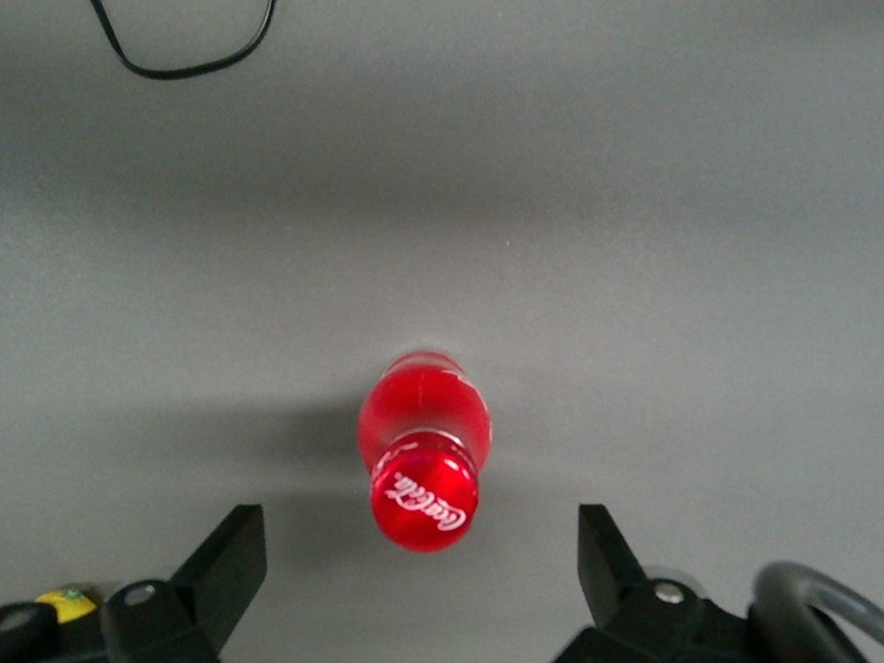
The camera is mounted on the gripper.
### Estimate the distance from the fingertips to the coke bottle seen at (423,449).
2.5 centimeters

